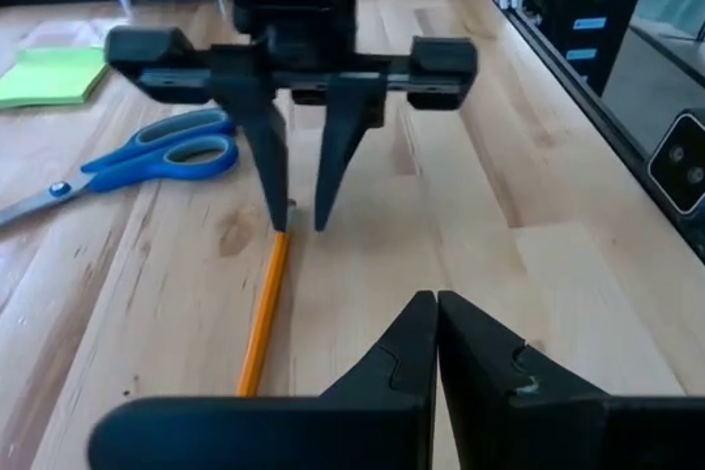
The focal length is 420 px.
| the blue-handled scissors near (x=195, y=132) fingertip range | 26 centimeters. |
